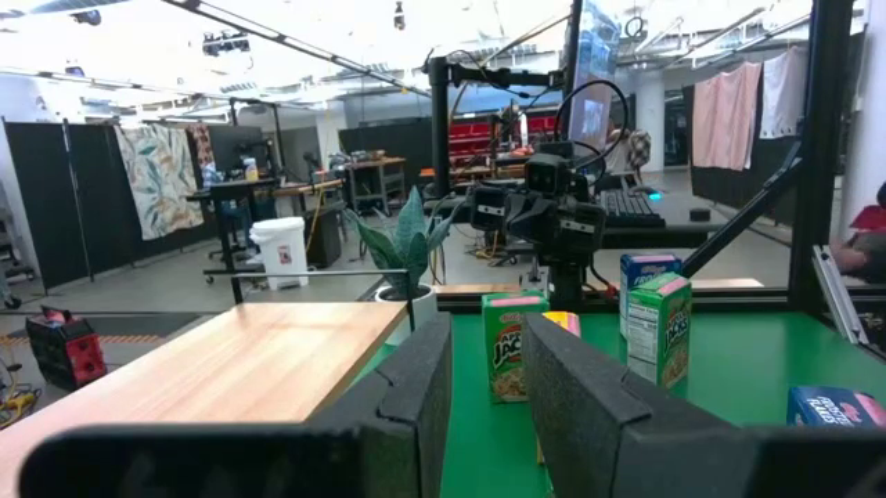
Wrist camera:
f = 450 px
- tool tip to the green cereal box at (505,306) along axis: 0.350 meters
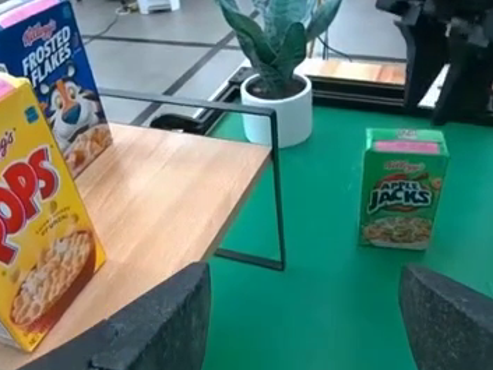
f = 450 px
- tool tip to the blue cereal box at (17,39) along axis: 0.207 meters
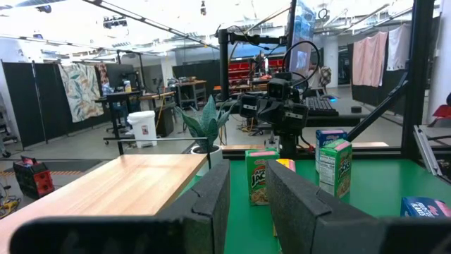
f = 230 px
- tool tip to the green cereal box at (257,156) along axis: 0.350 meters
